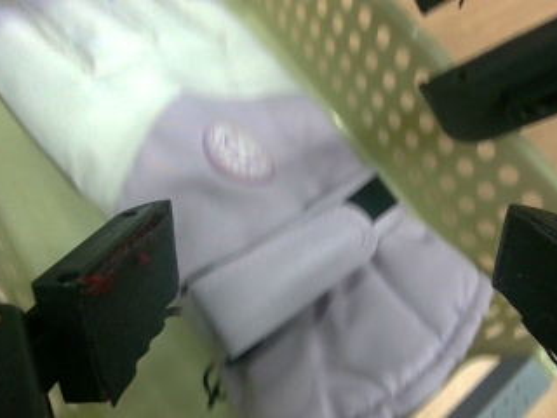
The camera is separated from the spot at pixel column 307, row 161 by 0.161 m.
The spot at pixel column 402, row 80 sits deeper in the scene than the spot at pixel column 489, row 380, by 0.066 m.
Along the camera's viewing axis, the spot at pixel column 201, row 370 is 0.177 m out.
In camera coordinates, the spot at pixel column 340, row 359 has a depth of 0.130 m.
